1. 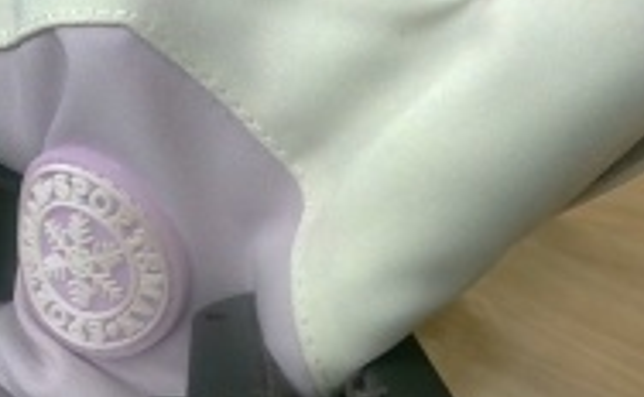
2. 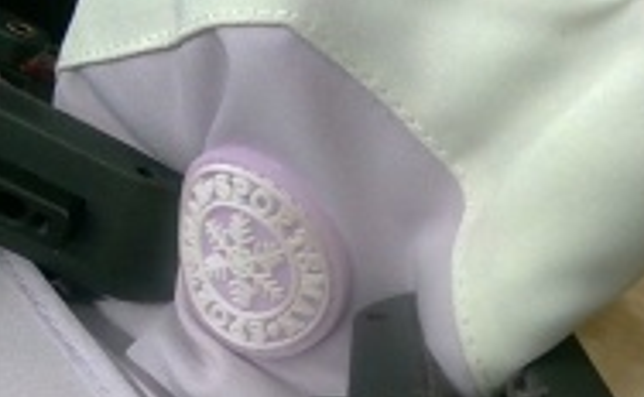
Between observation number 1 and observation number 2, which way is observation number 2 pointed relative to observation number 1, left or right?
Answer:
left
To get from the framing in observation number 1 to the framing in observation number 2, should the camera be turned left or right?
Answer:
left
